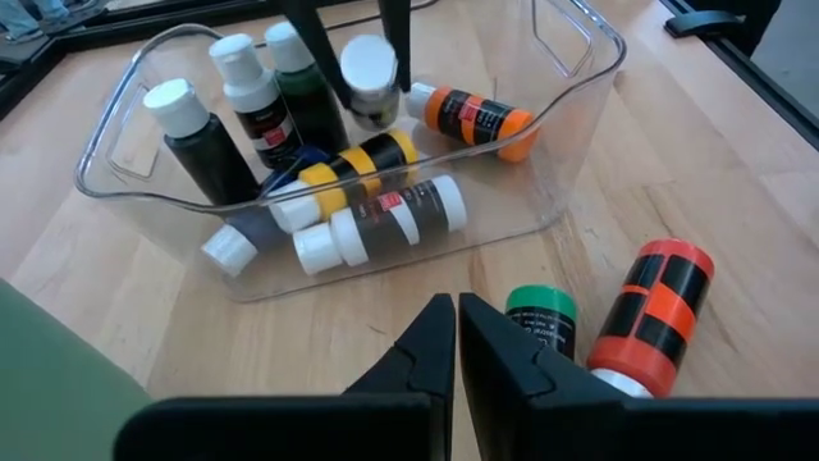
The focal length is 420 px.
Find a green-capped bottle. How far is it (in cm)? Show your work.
Pixel: (544, 318)
Edges: (511, 292), (575, 330)
Size in the image = √((575 - 511)² + (330 - 292)²) = 74 px
Actual size ≈ 3.3 cm
Depth = focal length × actual size / size in the image = 420 × 3.3 / 74 = 18.7 cm
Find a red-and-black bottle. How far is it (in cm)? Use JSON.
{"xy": [652, 311], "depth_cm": 18.2}
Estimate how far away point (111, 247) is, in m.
0.308
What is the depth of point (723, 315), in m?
0.211
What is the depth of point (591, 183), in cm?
28.1
